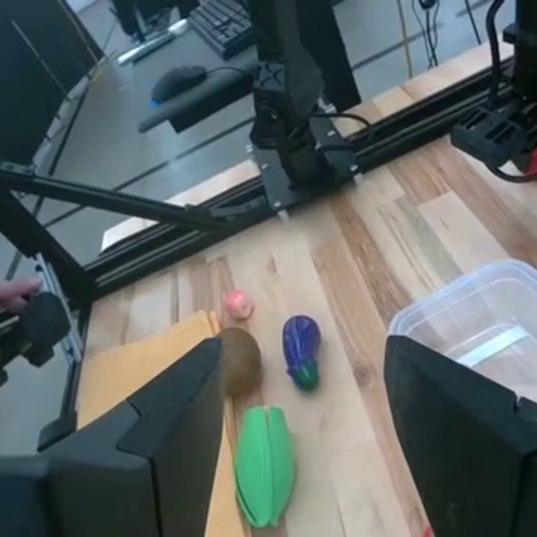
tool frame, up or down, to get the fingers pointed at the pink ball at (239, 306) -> down
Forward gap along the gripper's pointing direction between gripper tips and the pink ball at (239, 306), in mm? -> 390 millimetres
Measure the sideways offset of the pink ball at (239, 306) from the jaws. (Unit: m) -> left by 0.035 metres
